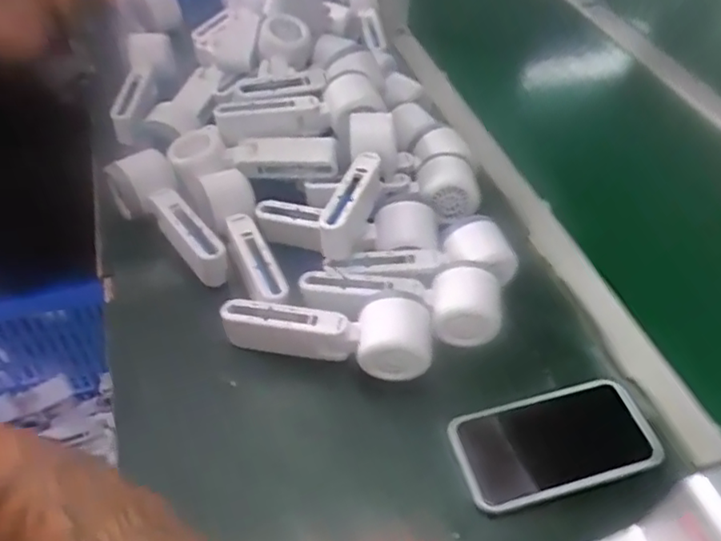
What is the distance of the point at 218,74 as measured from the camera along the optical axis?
2.174 feet

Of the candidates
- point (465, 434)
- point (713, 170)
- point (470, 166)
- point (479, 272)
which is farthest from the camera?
point (713, 170)

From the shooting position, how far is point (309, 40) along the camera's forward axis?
2.225 ft

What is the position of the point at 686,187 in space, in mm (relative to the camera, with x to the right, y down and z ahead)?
(396, -100, 734)

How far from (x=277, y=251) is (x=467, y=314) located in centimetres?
18.6

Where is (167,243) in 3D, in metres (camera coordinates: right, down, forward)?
(-0.173, -0.024, 0.560)

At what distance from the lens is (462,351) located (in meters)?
0.503

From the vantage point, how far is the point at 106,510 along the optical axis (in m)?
0.284

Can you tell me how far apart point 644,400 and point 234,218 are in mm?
375

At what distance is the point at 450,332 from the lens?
1.643 ft

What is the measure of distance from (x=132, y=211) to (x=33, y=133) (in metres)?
0.218

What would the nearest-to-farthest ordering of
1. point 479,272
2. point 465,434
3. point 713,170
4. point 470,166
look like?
point 465,434 → point 479,272 → point 470,166 → point 713,170

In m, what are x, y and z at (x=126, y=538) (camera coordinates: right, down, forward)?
(-0.104, 0.119, 0.277)

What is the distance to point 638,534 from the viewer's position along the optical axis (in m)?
0.339

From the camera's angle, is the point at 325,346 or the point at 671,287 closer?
the point at 325,346

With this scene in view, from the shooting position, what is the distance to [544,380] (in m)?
0.483

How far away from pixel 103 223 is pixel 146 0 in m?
0.272

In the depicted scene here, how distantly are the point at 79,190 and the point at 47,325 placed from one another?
0.275 meters

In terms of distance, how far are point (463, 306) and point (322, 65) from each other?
31.7cm

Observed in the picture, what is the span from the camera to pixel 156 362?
52.4 cm

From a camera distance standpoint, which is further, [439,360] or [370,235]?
[370,235]

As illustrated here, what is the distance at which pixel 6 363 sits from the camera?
3.229ft

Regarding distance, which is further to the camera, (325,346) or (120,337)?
(120,337)
